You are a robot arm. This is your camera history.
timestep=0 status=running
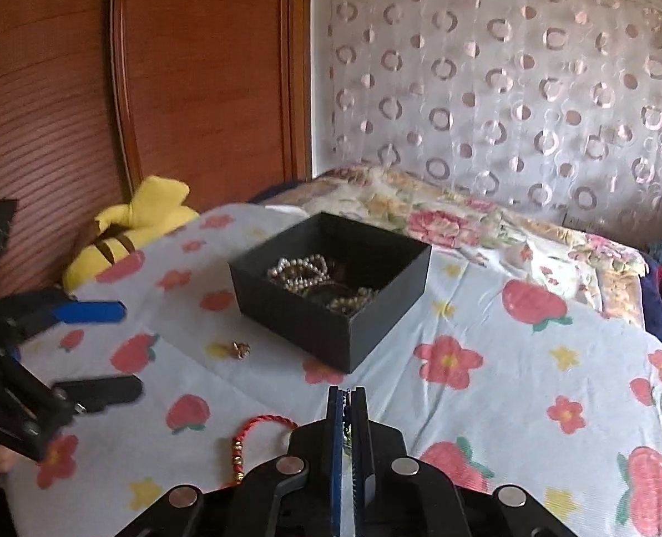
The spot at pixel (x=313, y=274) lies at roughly 33.9 centimeters from the camera.
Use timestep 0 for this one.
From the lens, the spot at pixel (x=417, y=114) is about 191.3 centimeters away.
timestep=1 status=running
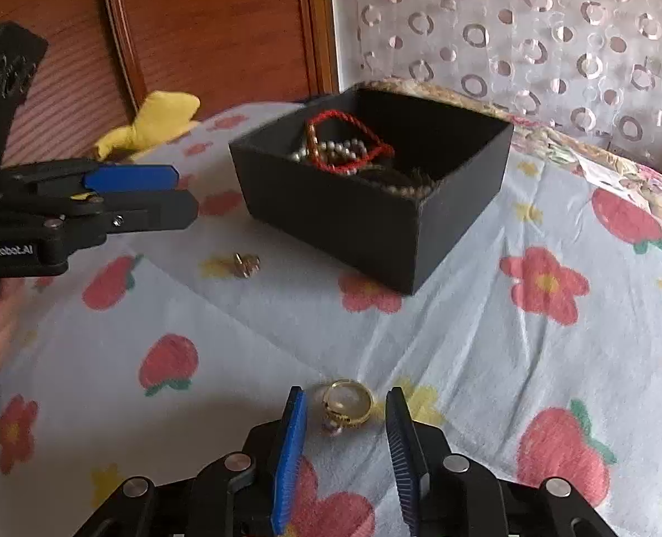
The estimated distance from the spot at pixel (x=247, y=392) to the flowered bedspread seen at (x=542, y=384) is 13.0 centimeters.
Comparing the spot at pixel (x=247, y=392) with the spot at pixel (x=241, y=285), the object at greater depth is the spot at pixel (x=241, y=285).
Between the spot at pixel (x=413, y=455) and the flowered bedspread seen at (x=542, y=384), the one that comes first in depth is the spot at pixel (x=413, y=455).
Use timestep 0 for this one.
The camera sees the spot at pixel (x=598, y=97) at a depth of 125.5 centimeters.
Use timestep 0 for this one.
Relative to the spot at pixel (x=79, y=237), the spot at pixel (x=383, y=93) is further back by 136.6 centimeters.
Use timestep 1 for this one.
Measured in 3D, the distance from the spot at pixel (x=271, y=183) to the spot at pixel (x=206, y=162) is 16.6 centimeters.
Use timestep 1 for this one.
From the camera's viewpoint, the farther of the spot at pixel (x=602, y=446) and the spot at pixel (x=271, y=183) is the spot at pixel (x=271, y=183).
